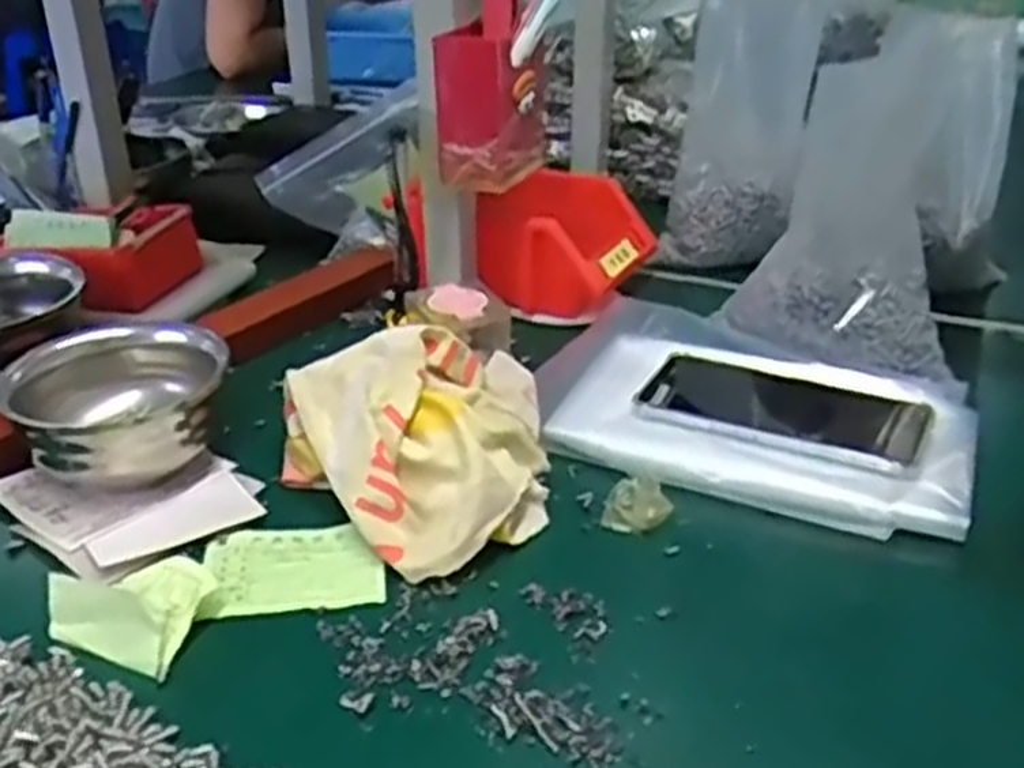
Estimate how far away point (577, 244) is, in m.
0.772
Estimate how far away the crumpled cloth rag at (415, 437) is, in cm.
57.4
